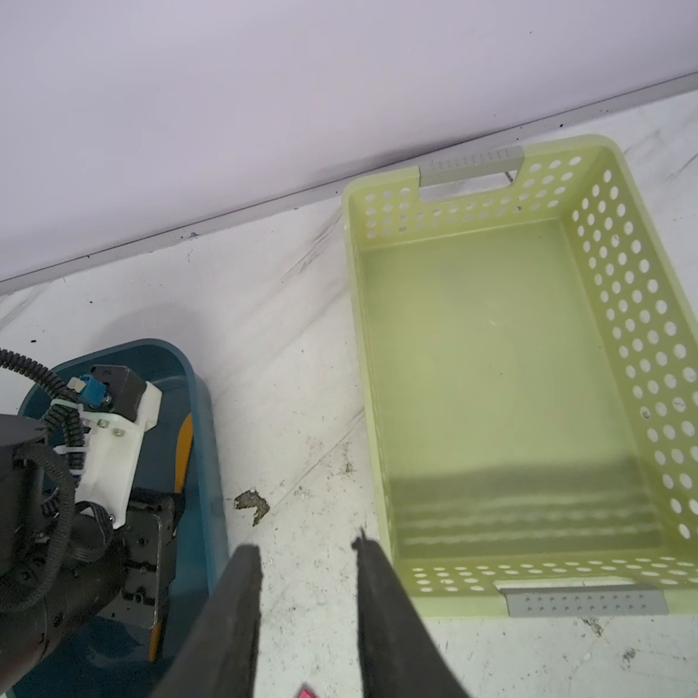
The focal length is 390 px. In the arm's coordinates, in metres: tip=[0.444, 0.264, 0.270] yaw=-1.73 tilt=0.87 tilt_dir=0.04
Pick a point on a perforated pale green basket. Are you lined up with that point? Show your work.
Perforated pale green basket: at (645, 338)
Going straight down, the gripper lands at: (369, 522)
Gap right in the image ≈ 0.207 m
Gap up in the image ≈ 0.114 m
Image right, in the arm's axes = (cos(yaw), sin(yaw)) = (cos(-1.73), sin(-1.73)) = (-0.159, -0.987)
Image up, in the arm's axes = (-sin(yaw), cos(yaw)) = (0.987, -0.159)
Move = gap right × image right + gap up × image up = 0.207 × (-0.159, -0.987) + 0.114 × (0.987, -0.159) = (0.080, -0.222) m
Target = tip + move = (0.444, 0.264) + (0.080, -0.222) = (0.524, 0.042) m
Length of the move = √(0.080² + (-0.222)²) = 0.236 m
Lined up (within 0.02 m)? 0.236 ≥ 0.02, so no
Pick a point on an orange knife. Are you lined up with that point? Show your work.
Orange knife: at (183, 447)
Going straight down, the gripper lands at: (369, 522)
Gap right in the image ≈ -0.164 m
Gap up in the image ≈ 0.060 m
Image right, in the arm's axes = (cos(yaw), sin(yaw)) = (cos(-1.73), sin(-1.73)) = (-0.159, -0.987)
Image up, in the arm's axes = (-sin(yaw), cos(yaw)) = (0.987, -0.159)
Move = gap right × image right + gap up × image up = -0.164 × (-0.159, -0.987) + 0.060 × (0.987, -0.159) = (0.085, 0.152) m
Target = tip + move = (0.444, 0.264) + (0.085, 0.152) = (0.529, 0.416) m
Length of the move = √(0.085² + 0.152²) = 0.174 m
Lined up (within 0.02 m)? 0.174 ≥ 0.02, so no
